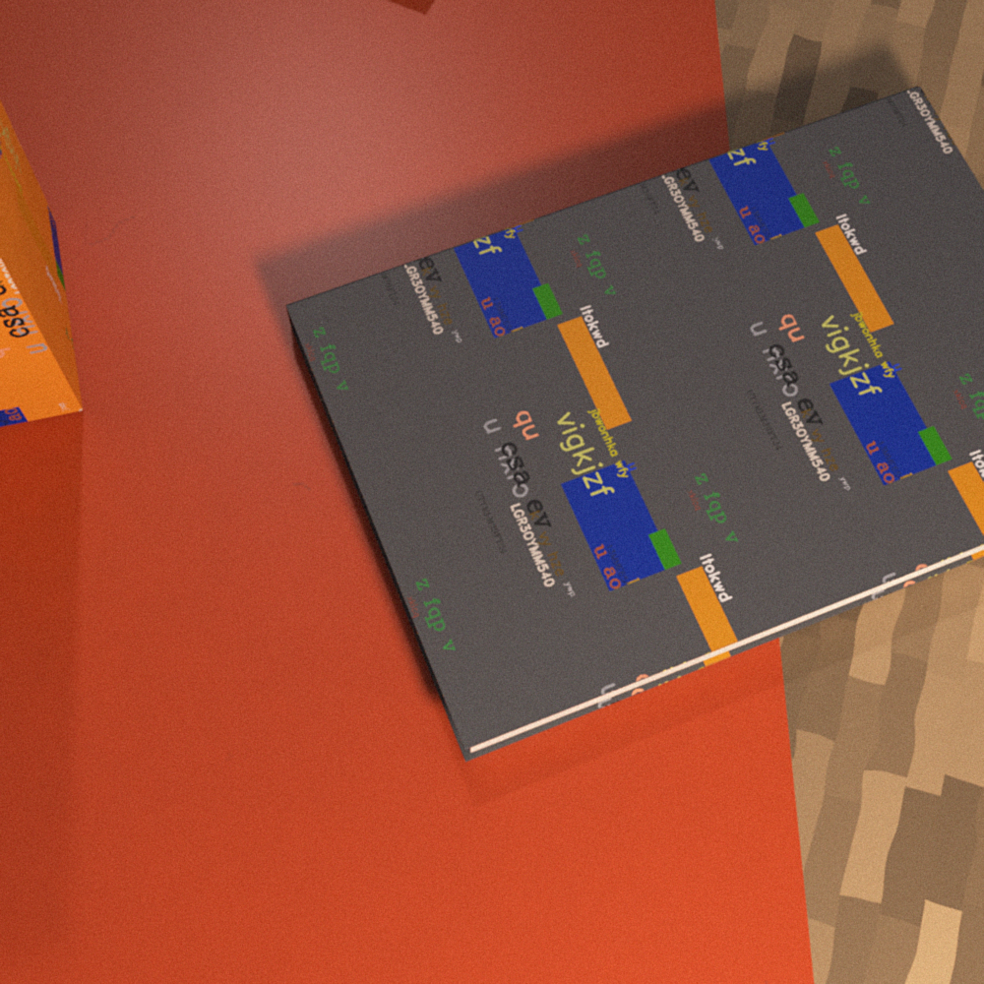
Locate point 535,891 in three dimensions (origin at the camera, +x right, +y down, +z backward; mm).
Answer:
(11, 96, -388)

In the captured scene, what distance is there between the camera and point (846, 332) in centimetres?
43.2

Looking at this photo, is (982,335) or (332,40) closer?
(982,335)

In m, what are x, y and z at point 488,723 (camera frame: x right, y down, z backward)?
(-0.001, 0.056, -0.390)

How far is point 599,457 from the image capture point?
1.370ft

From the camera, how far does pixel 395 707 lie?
0.406 meters

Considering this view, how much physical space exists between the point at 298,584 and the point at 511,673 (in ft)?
0.207

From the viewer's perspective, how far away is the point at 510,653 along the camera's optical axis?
397 mm

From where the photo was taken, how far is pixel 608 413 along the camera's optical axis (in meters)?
0.422

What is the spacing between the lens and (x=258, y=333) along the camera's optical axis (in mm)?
447

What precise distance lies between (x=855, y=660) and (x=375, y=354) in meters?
0.148

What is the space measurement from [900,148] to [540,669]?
18.4 cm

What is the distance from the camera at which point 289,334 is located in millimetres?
447

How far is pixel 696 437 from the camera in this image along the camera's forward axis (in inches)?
16.52

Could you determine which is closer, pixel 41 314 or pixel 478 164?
pixel 41 314

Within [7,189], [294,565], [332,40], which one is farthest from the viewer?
[332,40]

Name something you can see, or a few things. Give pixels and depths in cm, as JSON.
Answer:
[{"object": "book", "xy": [669, 415], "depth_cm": 42.2}]

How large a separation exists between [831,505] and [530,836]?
114 millimetres
